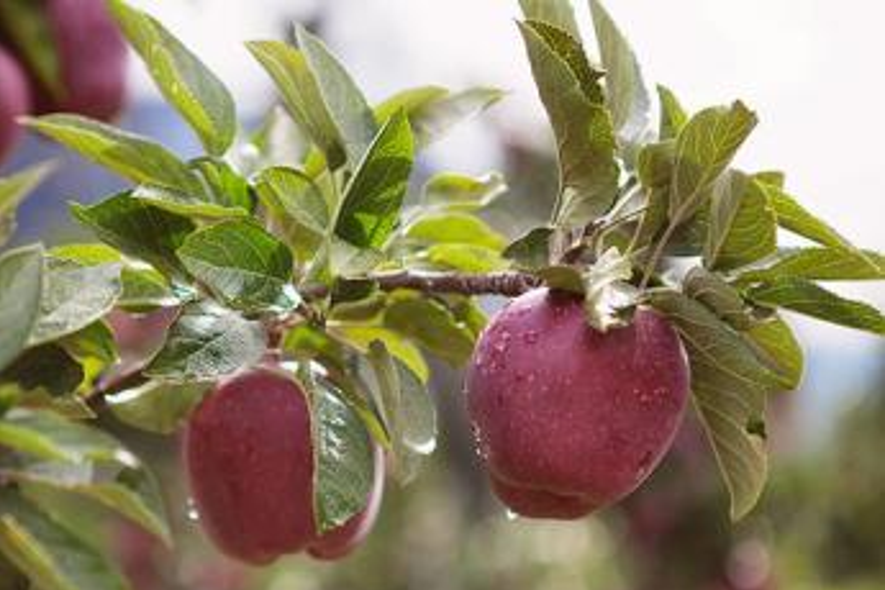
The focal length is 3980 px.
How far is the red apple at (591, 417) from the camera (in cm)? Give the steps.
Opposite edges: (562, 290), (562, 519)
Real size: about 7.8 cm
Size in the image = 519 - 290 = 229 px
Distance from the camera = focal length * real size / size in the image = 3980 * 7.8 / 229 = 135.6 cm
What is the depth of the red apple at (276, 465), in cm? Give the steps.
Opposite edges: (185, 465), (384, 465)
Real size: about 7.3 cm
Size in the image = 384 - 185 = 199 px
Distance from the camera = focal length * real size / size in the image = 3980 * 7.3 / 199 = 146.0 cm
